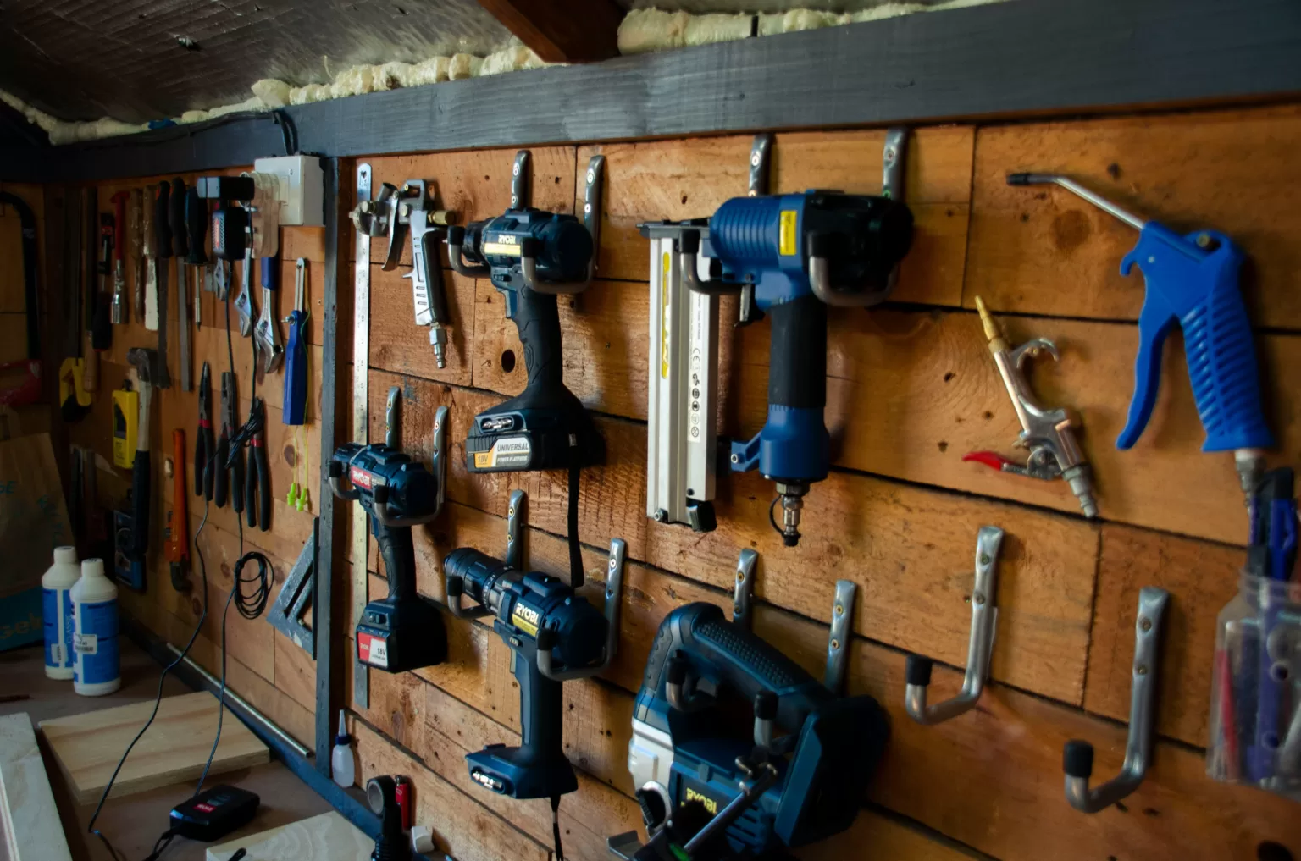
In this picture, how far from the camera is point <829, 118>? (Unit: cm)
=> 109 cm
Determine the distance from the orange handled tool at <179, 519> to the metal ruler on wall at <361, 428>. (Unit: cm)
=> 55 cm
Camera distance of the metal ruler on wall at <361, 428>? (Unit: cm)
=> 157 cm
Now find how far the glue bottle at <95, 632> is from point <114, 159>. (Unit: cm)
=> 66 cm
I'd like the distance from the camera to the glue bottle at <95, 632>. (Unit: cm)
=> 192 cm
